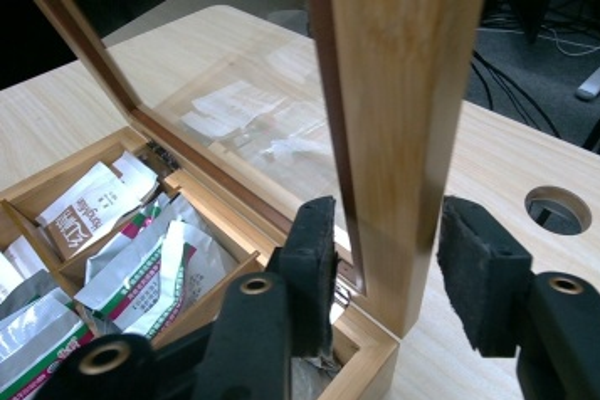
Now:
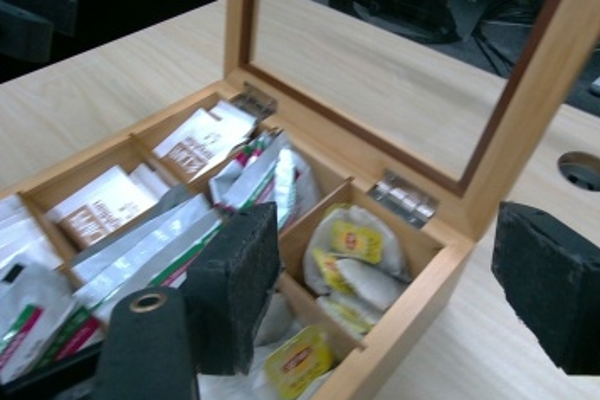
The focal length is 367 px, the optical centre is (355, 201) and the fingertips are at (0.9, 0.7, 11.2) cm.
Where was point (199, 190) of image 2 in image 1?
[63, 280]
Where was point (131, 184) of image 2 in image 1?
[6, 260]
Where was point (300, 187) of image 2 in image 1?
[196, 265]
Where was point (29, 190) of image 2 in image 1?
out of view
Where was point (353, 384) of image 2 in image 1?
out of view
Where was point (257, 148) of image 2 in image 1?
[152, 216]
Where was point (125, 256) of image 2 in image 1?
out of view
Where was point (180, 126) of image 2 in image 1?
[74, 185]
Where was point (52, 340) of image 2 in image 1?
out of view
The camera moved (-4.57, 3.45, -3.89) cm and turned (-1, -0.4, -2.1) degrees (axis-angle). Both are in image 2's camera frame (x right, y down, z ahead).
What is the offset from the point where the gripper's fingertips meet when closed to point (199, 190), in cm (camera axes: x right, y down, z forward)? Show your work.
Match in image 1: (63, 280)
Lens distortion: small
Without the rotation = (63, 280) rotated by (1, 0.4, 2.1) degrees = (66, 262)
Parallax in x = 66 - 199 = -133 px
Pixels from centre = 66 - 355 = -289 px
Depth = (focal length · move right - pixels from centre · move ahead) / parallax = (367 · (-4.57) - (-289) · (-3.89)) / (-133) = (-1677.19 - 1124.21) / (-133) = -2801.4 / (-133) = 21.1 cm
Right of the camera = (x - centre x) · depth / focal length = (199 - 355) · 21.1 / 367 = -9.0 cm
Down from the camera = (y - centre y) · depth / focal length = (190 - 201) · 21.1 / 367 = -0.6 cm
Offset = (right, down, depth) - fingertips = (-9.0, -0.6, 21.1) - (0.9, 0.7, 11.2) = (-9.9, -1.3, 9.9) cm
Between the fingers? no
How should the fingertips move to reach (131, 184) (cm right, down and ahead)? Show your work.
Match in image 1: (6, 260)
Lens distortion: small
Without the rotation = (6, 260) rotated by (1, 0.4, 2.1) degrees = (10, 240)
Parallax in x = 10 - 131 = -121 px
Pixels from centre = 10 - 355 = -345 px
Depth = (focal length · move right - pixels from centre · move ahead) / parallax = (367 · (-4.57) - (-345) · (-3.89)) / (-121) = (-1677.19 - 1342.05) / (-121) = -3019.24 / (-121) = 25.0 cm
Right of the camera = (x - centre x) · depth / focal length = (131 - 355) · 25.0 / 367 = -15.3 cm
Down from the camera = (y - centre y) · depth / focal length = (184 - 201) · 25.0 / 367 = -1.2 cm
Offset = (right, down, depth) - fingertips = (-15.3, -1.2, 25.0) - (0.9, 0.7, 11.2) = (-16.2, -1.9, 13.8) cm
Between the fingers? no
